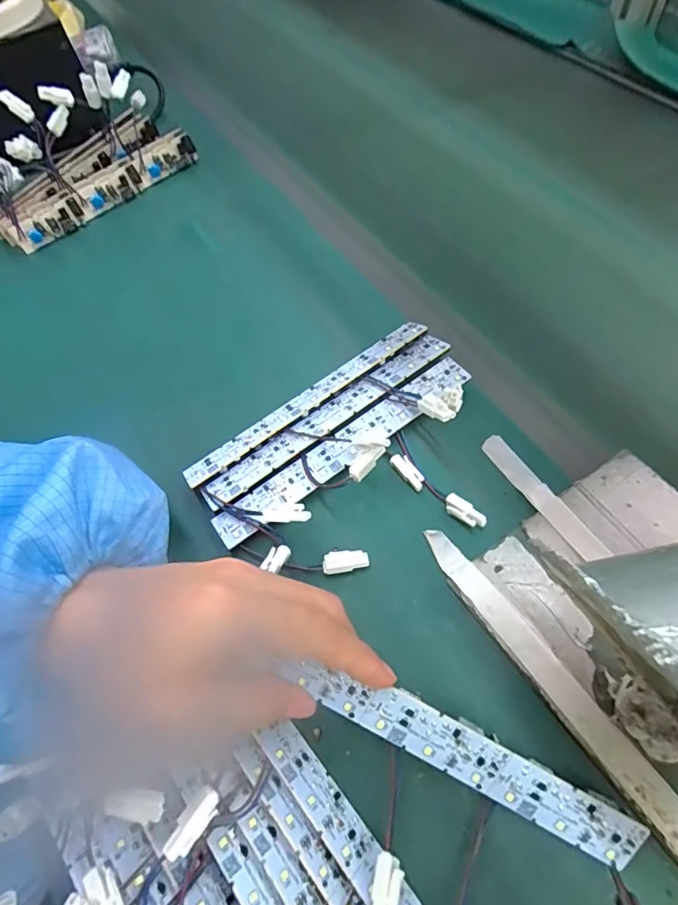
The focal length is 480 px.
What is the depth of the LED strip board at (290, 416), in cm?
32.2
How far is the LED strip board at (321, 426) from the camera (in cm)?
31.8
